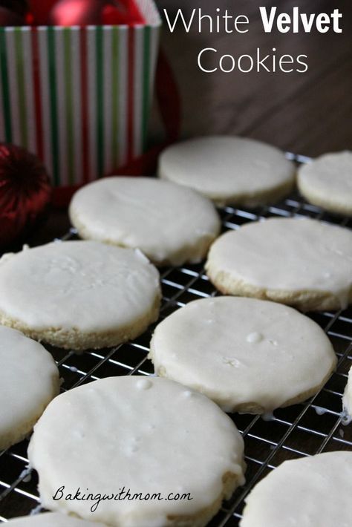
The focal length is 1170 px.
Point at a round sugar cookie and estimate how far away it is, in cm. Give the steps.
Position in the image: (243, 352)
Edges: (152, 341), (335, 364)
Span in pixels = sqrt((335 - 152)^2 + (364 - 341)^2) = 184 px
Real span: about 7.0 cm
Distance = focal length * real span / span in pixels = 1170 * 7.0 / 184 = 44.5 cm
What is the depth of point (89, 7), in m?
0.559
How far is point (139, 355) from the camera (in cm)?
46.1
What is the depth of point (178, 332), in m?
0.452
